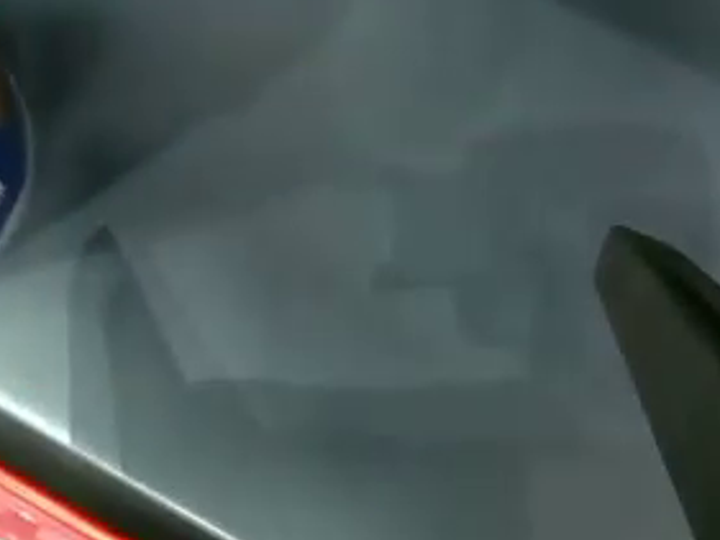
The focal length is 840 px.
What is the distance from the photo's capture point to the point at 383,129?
0.172 metres

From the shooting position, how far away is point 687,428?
110 millimetres

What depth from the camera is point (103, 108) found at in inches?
6.35

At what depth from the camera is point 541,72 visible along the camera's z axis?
0.181 meters

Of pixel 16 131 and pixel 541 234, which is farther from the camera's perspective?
pixel 541 234

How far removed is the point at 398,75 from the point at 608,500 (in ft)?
0.299

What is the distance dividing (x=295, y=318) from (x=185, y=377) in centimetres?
2.4

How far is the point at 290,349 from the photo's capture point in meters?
0.159

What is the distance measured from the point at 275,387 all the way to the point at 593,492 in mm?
62

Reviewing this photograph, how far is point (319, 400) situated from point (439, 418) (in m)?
0.023

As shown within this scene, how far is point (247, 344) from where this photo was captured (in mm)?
157

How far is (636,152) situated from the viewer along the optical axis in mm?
181

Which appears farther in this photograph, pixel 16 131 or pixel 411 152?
pixel 411 152

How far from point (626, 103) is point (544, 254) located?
3.7cm

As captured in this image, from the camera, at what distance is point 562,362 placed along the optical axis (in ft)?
0.552

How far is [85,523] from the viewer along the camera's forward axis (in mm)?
147

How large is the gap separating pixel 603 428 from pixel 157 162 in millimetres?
99

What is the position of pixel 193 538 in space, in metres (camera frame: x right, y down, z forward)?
(-0.030, 0.049, 0.149)

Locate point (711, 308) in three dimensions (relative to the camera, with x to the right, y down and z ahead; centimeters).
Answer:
(4.2, 0.5, 11.2)

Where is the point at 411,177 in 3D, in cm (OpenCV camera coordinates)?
(1.0, -1.8, 17.1)
